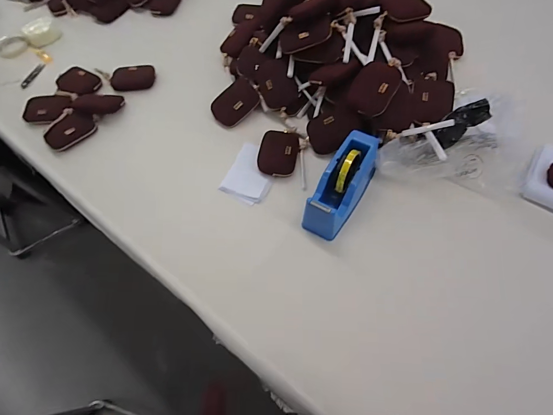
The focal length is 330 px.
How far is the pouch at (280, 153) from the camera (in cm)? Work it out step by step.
Opposite edges: (278, 130), (278, 177)
Real span ~ 10.2 cm
Span in the image = 177 - 130 = 47 px
Distance from the camera = focal length * real span / span in the image = 330 * 10.2 / 47 = 71.6 cm
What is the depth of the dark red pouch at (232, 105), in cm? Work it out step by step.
Opposite edges: (215, 120), (252, 85)
Real span ~ 12.2 cm
Span in the image = sqrt((252 - 215)**2 + (120 - 85)**2) = 51 px
Distance from the camera = focal length * real span / span in the image = 330 * 12.2 / 51 = 78.9 cm
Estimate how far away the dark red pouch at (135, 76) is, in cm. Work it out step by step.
Opposite edges: (109, 81), (155, 76)
Real span ~ 12.7 cm
Span in the image = sqrt((155 - 109)**2 + (81 - 76)**2) = 46 px
Distance from the camera = focal length * real span / span in the image = 330 * 12.7 / 46 = 91.1 cm
